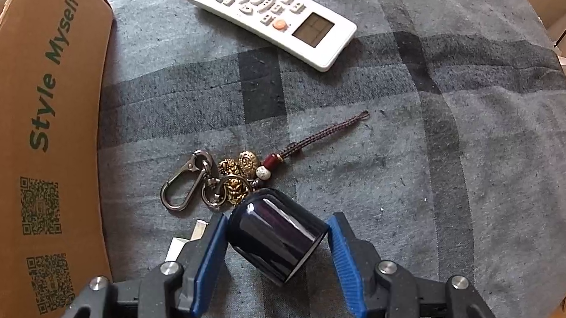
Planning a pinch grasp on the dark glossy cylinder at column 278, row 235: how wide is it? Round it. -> 4 cm
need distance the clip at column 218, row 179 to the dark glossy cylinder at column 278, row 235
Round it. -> 6 cm
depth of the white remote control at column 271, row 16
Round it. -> 16 cm
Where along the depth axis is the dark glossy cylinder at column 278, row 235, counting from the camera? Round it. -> 11 cm
